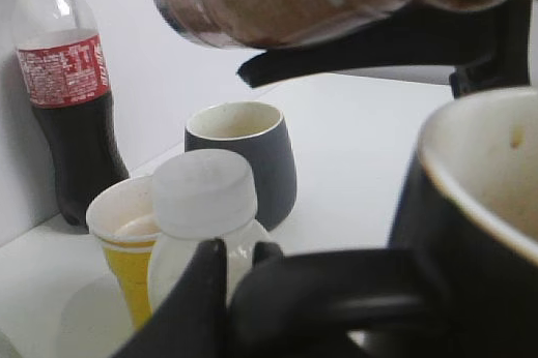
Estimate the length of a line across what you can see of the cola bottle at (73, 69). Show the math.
Actual size: about 6.0 cm
Edge pixels: (24, 82), (105, 61)
Size in the image = sqrt((105 - 24)^2 + (82 - 61)^2) = 84 px
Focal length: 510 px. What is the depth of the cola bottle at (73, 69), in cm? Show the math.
Depth = focal length * actual size / size in the image = 510 * 6.0 / 84 = 36.4 cm
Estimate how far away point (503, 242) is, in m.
0.066
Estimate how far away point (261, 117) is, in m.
0.414
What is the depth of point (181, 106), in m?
0.561
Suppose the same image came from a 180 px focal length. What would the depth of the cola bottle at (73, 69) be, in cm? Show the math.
Depth = focal length * actual size / size in the image = 180 * 6.0 / 84 = 12.9 cm
